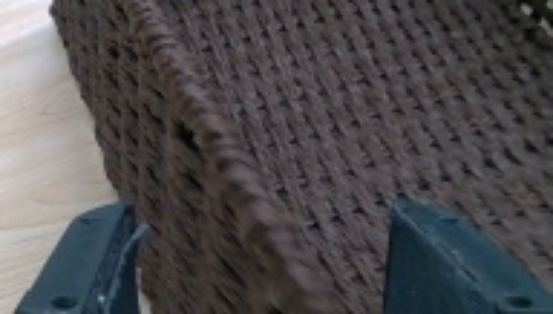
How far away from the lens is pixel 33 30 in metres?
0.341

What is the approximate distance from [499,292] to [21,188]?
23.2 cm

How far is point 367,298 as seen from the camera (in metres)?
0.234

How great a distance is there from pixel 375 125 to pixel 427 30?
0.082m

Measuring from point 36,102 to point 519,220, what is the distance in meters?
0.228

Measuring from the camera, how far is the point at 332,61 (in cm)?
32.7

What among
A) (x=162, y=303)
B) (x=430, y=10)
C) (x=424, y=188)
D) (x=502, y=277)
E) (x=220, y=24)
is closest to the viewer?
(x=502, y=277)

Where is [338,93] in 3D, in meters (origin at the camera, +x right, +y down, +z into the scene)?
(0.029, -0.030, 0.312)

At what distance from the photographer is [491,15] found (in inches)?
14.46

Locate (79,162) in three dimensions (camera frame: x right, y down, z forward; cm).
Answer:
(-9.0, 0.3, 27.8)

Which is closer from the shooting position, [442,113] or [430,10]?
[442,113]

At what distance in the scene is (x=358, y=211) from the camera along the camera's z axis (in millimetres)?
264

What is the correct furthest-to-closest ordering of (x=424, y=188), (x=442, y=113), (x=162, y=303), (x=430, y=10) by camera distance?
1. (x=430, y=10)
2. (x=442, y=113)
3. (x=424, y=188)
4. (x=162, y=303)

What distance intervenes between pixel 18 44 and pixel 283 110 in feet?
0.494

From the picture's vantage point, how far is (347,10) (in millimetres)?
357

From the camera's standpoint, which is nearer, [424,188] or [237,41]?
[424,188]

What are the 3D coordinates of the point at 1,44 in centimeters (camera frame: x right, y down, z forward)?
(-14.9, -6.1, 32.9)

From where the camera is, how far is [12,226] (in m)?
0.249

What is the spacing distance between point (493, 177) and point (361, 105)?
0.222 feet

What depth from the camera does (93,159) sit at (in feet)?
0.917

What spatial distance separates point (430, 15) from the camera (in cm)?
36.0

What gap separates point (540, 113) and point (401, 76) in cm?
6.7

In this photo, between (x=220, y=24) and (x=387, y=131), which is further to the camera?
(x=220, y=24)
